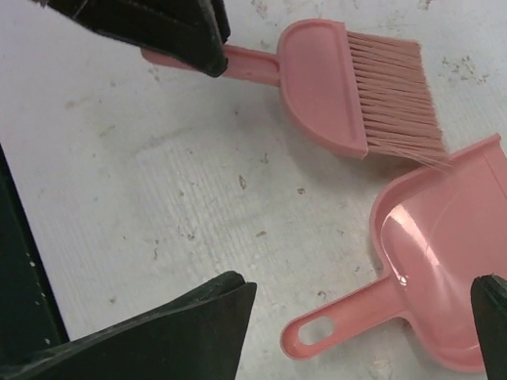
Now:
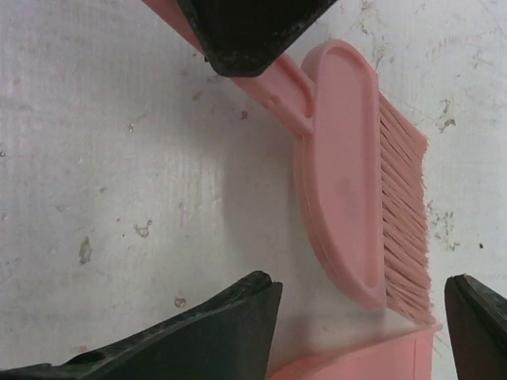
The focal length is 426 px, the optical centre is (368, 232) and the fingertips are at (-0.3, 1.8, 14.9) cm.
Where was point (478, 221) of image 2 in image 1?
[497, 50]
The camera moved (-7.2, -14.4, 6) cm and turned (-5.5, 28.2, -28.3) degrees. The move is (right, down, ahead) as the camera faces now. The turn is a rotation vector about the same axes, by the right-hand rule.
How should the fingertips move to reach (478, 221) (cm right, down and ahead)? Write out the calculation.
In image 1: (497, 50)
Lens distortion: small
With the camera's turn undone = (497, 50) rotated by (5.5, -28.2, 28.3) degrees = (371, 47)
Parallax in y = 47 − 221 = -174 px
Pixels from centre = 47 − 232 = -185 px
Depth = (focal length × move down − pixels from centre × move ahead) ÷ parallax = (426 × (-14.4) − (-185) × 6) ÷ (-174) = (-6134.4 − (-1110)) ÷ (-174) = -5024.4 ÷ (-174) = 28.9 cm
Right of the camera = (x − centre x) × depth ÷ focal length = (478 − 368) × 28.9 ÷ 426 = 7.5 cm
Down from the camera = (y − centre y) × depth ÷ focal length = (221 − 232) × 28.9 ÷ 426 = -0.7 cm
Offset = (right, down, depth) − fingertips = (7.5, -0.7, 28.9) − (-0.3, 1.8, 14.9) = (7.8, -2.5, 14.0) cm
Between the fingers? no
